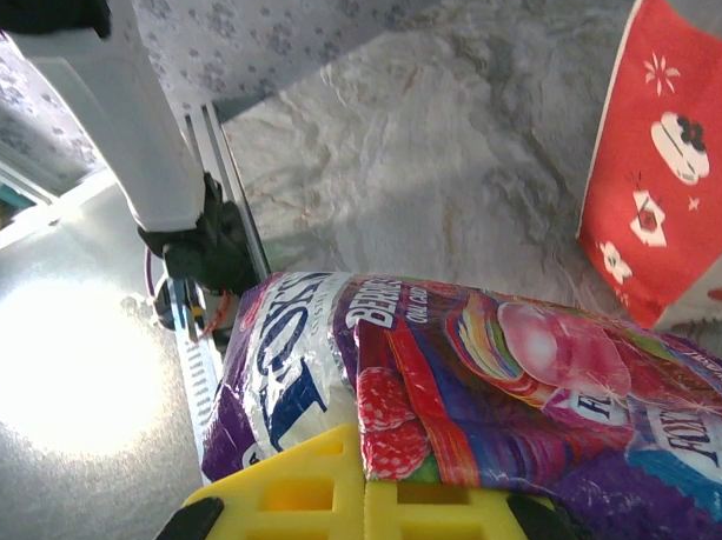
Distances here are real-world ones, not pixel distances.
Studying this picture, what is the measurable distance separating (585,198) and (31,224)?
77.3 centimetres

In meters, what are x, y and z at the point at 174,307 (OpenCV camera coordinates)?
(-0.227, 0.046, 0.559)

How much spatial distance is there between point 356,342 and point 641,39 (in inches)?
9.38

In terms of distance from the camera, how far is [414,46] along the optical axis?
62.9cm

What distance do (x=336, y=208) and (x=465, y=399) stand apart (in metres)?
0.483

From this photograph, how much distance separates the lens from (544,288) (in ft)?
1.423

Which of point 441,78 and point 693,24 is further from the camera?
point 441,78

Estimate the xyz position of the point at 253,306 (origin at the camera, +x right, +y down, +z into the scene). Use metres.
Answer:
(-0.030, 0.010, 0.130)

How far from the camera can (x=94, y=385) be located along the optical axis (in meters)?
0.546

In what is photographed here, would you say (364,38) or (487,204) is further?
(364,38)

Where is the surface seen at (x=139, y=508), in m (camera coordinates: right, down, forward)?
(-0.226, 0.244, 0.462)

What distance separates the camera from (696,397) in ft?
0.296

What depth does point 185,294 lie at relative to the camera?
1.824 ft

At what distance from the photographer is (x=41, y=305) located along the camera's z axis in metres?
0.633

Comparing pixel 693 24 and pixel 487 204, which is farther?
pixel 487 204

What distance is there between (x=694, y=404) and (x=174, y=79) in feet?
2.414

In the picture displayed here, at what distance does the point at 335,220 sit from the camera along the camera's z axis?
0.543 meters

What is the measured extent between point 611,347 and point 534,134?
1.525ft

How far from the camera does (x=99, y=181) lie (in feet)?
2.323

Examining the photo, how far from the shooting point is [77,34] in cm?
24.7

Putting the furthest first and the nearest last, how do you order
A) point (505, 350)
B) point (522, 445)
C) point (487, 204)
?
1. point (487, 204)
2. point (505, 350)
3. point (522, 445)

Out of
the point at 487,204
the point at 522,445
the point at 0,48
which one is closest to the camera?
the point at 522,445

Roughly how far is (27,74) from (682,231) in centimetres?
73.3
